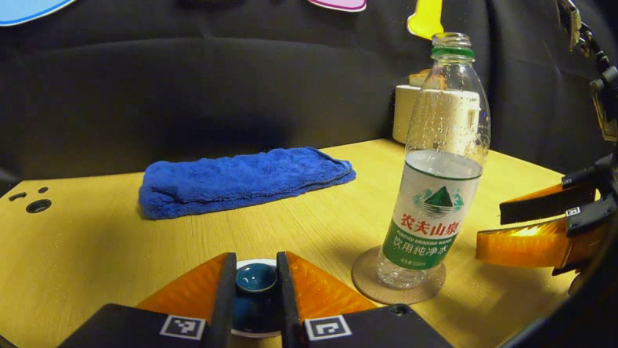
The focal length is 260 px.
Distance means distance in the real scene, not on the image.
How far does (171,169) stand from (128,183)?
0.091 m

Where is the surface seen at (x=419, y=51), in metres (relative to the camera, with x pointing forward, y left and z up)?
(0.497, -0.287, 0.312)

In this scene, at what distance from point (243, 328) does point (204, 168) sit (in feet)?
1.104

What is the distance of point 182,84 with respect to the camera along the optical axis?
32.1cm

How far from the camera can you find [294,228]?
0.294 meters

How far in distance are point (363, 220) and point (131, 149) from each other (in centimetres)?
38.4

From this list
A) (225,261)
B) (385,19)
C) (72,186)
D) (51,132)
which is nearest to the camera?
(225,261)

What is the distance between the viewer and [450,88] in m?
0.129

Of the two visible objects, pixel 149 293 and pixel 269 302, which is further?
pixel 149 293

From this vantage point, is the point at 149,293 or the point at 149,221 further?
the point at 149,221

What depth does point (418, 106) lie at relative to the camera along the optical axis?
0.492ft

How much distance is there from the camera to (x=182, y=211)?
0.970ft

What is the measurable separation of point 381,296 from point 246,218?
7.77 inches

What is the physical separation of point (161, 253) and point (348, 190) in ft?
0.913

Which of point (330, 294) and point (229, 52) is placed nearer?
point (330, 294)

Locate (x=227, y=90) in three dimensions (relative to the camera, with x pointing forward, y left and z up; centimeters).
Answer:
(36.2, 12.7, 15.0)

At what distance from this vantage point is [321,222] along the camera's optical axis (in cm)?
30.8

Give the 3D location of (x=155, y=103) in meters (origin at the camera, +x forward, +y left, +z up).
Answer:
(0.317, 0.233, 0.119)

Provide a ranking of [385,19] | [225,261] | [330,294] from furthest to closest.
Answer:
[385,19] > [225,261] > [330,294]

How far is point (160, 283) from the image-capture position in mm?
185

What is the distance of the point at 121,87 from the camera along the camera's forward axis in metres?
0.273

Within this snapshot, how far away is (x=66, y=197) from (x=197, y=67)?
13.42 inches

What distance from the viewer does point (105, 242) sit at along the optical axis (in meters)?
0.214
